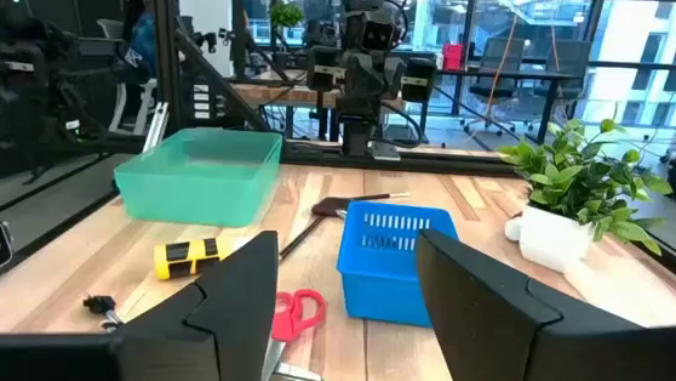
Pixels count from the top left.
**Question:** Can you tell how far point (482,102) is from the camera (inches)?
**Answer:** around 162.5 inches

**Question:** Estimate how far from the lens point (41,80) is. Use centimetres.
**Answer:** around 70.5 centimetres

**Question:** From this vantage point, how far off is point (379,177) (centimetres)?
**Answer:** around 72.4 centimetres

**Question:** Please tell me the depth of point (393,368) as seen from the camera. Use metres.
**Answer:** around 0.314 metres

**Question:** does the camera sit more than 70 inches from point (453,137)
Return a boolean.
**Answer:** true

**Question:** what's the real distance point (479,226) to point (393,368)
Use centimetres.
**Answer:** around 30.1 centimetres

